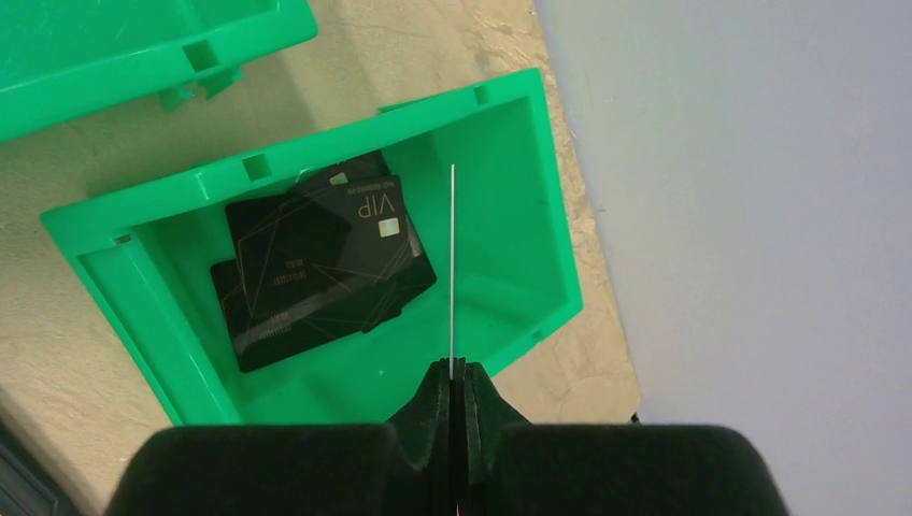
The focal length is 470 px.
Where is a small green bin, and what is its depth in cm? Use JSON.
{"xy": [141, 237], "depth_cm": 15.3}
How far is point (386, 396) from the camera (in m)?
0.204
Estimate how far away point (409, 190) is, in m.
0.254
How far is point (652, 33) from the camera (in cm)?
25.3
